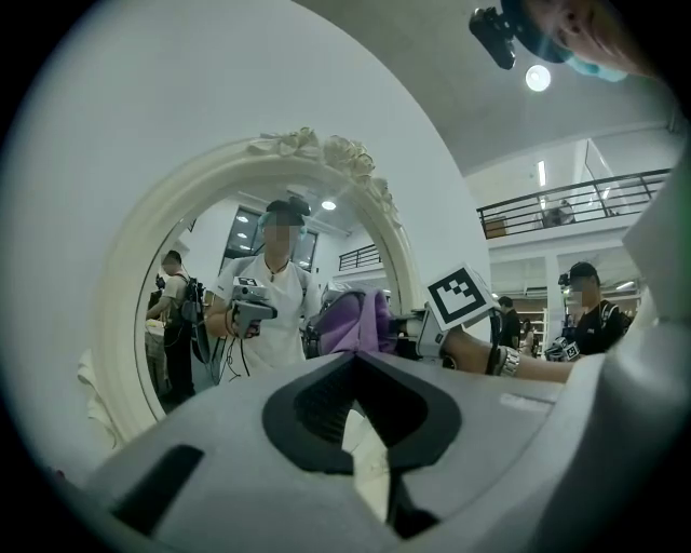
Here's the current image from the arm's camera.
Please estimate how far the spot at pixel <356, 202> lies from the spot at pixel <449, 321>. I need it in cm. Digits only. 26.1
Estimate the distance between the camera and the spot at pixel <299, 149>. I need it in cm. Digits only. 20.5
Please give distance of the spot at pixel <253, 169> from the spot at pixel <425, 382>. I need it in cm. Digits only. 28.3
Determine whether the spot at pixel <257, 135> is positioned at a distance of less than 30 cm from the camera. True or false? True
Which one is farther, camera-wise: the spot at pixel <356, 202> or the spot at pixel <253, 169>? spot at pixel <356, 202>
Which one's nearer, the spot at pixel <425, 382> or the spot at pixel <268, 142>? spot at pixel <425, 382>
